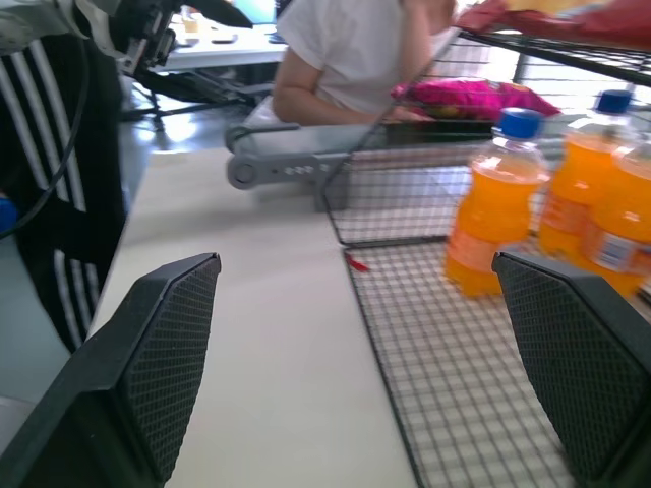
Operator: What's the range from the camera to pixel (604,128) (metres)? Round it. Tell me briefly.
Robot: Looking through the camera, pixel (604,128) is about 0.35 metres away.
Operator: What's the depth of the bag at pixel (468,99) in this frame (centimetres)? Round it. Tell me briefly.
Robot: From the lens, the bag at pixel (468,99) is about 57 centimetres away.
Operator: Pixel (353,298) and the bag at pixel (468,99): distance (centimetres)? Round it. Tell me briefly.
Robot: The real-world distance between pixel (353,298) and the bag at pixel (468,99) is approximately 37 centimetres.
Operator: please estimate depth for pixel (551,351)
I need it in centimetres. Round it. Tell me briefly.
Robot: The depth of pixel (551,351) is 8 centimetres.
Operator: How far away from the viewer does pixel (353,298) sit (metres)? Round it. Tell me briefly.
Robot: The distance between the lens and pixel (353,298) is 0.36 metres.
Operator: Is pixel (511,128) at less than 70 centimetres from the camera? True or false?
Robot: true
